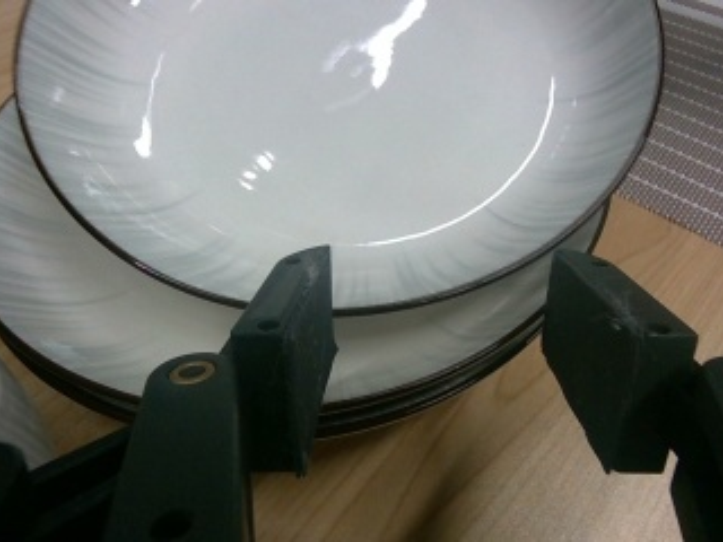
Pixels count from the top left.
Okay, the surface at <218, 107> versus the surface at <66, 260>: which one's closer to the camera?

the surface at <66, 260>

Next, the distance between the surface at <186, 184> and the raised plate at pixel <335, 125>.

5.3 cm

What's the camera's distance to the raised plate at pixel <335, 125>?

17.1 cm

